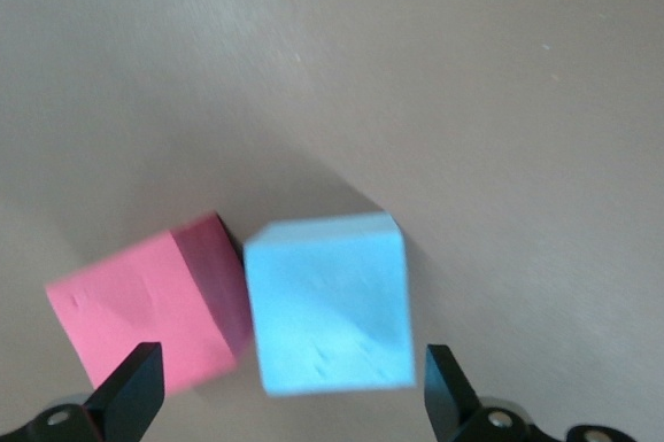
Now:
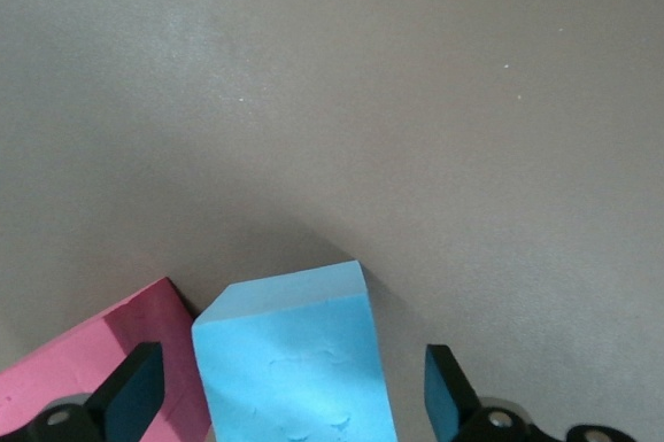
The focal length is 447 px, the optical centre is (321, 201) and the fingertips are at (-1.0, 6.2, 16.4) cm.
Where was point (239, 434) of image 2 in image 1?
[277, 343]
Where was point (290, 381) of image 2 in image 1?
[325, 304]
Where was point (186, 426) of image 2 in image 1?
[231, 337]
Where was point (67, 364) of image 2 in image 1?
[138, 271]
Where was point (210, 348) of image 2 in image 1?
[259, 268]
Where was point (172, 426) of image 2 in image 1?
[222, 334]
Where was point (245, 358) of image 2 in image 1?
[288, 280]
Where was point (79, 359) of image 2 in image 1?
[150, 268]
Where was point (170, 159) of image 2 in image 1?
[228, 106]
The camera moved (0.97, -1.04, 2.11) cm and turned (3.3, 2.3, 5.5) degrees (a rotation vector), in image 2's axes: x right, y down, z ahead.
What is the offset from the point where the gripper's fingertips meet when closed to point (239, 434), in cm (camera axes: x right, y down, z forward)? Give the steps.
Same point in image 1: (277, 343)
Lens distortion: small
Corrected for the turn = (277, 343) rotated by (-3.3, -2.3, -5.5) degrees = (273, 377)
Parallax in y = 377 − 434 = -57 px
Pixels from centre = 377 − 201 = 176 px
Depth = (focal length × move down − pixels from centre × move ahead) / parallax = (447 × (-1.04) − 176 × 2.11) / (-57) = (-464.88 − 371.36) / (-57) = -836.24 / (-57) = 14.7 cm
Right of the camera = (x − centre x) × depth / focal length = (239 − 321) × 14.7 / 447 = -2.7 cm
Down from the camera = (y − centre y) × depth / focal length = (434 − 201) × 14.7 / 447 = 7.7 cm
From the fingertips = (right, down, depth) − fingertips = (-2.7, 7.7, 14.7) − (-1.0, 6.2, 16.4) = (-1.7, 1.5, -1.7) cm
If I closed now, would that point be between the fingertips? maybe
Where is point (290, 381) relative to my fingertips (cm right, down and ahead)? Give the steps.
Same point in image 1: (325, 304)
Lens distortion: small
Corrected for the turn = (325, 304) rotated by (-3.3, -2.3, -5.5) degrees = (318, 331)
Parallax in y = 331 − 381 = -50 px
Pixels from centre = 331 − 201 = 130 px
Depth = (focal length × move down − pixels from centre × move ahead) / parallax = (447 × (-1.04) − 130 × 2.11) / (-50) = (-464.88 − 274.3) / (-50) = -739.18 / (-50) = 14.8 cm
Right of the camera = (x − centre x) × depth / focal length = (290 − 321) × 14.8 / 447 = -1.0 cm
Down from the camera = (y − centre y) × depth / focal length = (381 − 201) × 14.8 / 447 = 6.0 cm
From the fingertips = (right, down, depth) − fingertips = (-1.0, 6.0, 14.8) − (-1.0, 6.2, 16.4) = (0.0, -0.2, -1.6) cm
If I closed now, would that point be between the fingertips? yes
